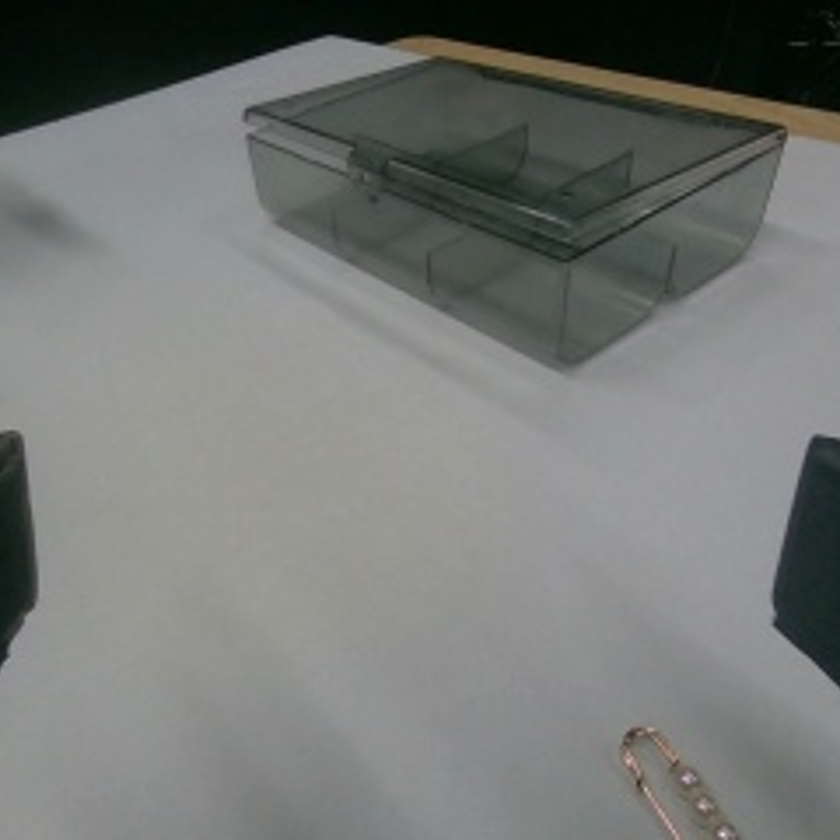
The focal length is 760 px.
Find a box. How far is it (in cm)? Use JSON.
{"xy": [523, 152], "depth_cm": 36.5}
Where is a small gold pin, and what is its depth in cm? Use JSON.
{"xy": [694, 796], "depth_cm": 14.9}
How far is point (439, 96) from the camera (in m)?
0.385
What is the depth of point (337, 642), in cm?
18.6
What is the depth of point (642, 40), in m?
1.426
